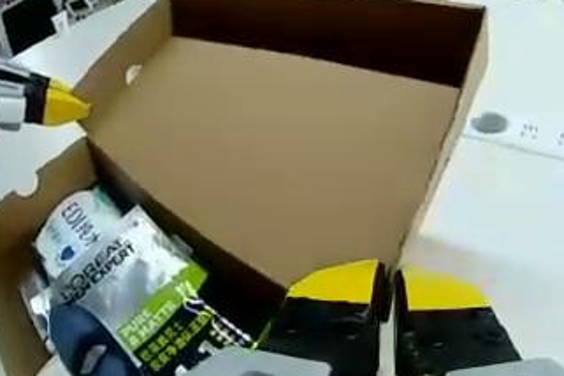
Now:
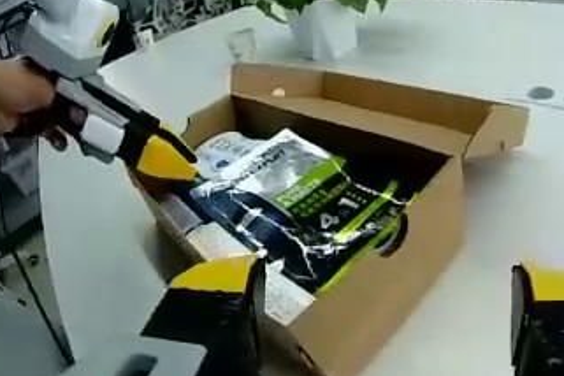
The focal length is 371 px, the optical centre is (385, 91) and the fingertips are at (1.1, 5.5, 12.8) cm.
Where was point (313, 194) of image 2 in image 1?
[166, 328]
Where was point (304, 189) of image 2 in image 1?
[155, 318]
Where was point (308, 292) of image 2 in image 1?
out of view
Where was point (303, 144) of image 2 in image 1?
[153, 241]
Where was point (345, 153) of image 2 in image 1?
[205, 258]
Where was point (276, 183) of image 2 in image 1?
[123, 304]
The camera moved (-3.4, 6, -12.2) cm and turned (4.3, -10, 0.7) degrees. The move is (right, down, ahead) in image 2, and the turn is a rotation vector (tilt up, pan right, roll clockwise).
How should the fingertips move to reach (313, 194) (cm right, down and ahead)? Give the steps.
Same point in image 1: (166, 328)
Lens distortion: too large to triangulate
Depth ~ 26.9 cm
Right of the camera ~ -5.4 cm
Down from the camera ~ 7.7 cm
From the fingertips = (right, down, depth) - fingertips = (-5.4, 7.7, 26.9) - (1.1, 5.5, 12.8) = (-6.5, 2.2, 14.1) cm
Would the fingertips close on that exact spot? no
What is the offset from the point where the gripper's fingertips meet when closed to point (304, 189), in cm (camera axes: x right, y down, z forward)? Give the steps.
Same point in image 1: (155, 318)
Lens distortion: too large to triangulate
Depth ~ 27.4 cm
Right of the camera ~ -6.3 cm
Down from the camera ~ 7.5 cm
From the fingertips = (right, down, depth) - fingertips = (-6.3, 7.5, 27.4) - (1.1, 5.5, 12.8) = (-7.4, 2.0, 14.6) cm
Would the fingertips close on that exact spot? no
